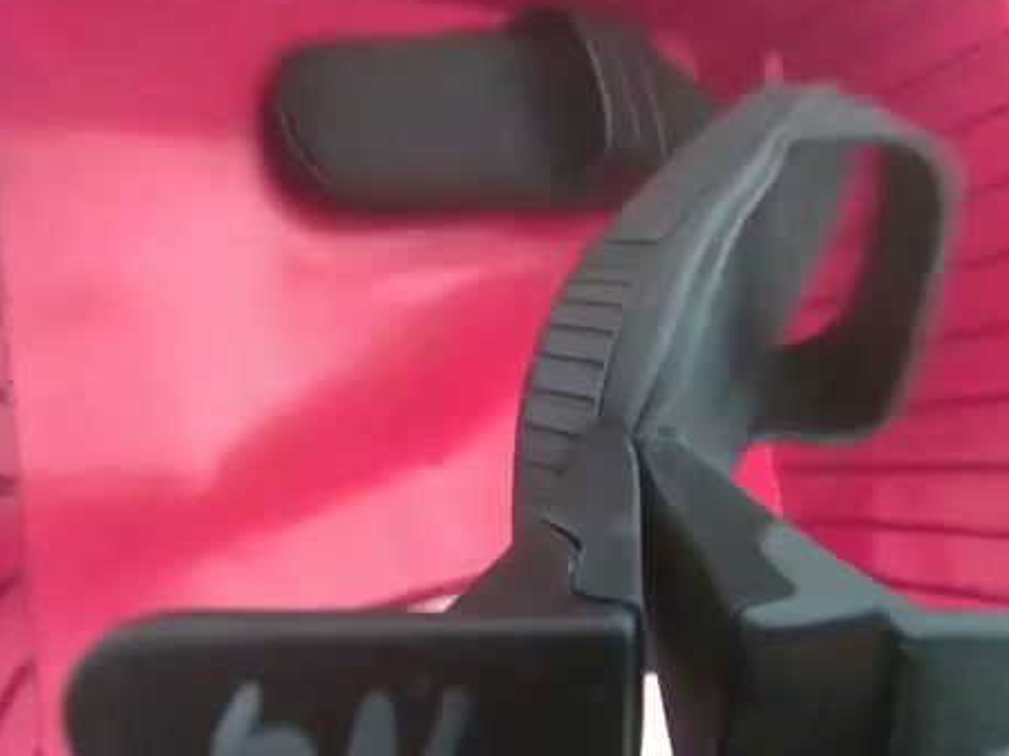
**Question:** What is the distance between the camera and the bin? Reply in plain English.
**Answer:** 31.2 centimeters from the camera.

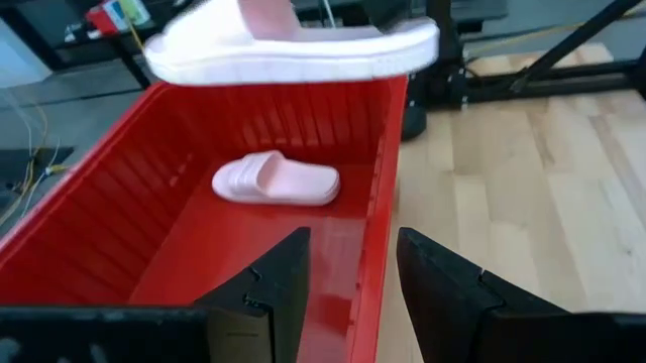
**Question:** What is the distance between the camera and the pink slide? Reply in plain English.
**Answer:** 59.4 centimeters from the camera.

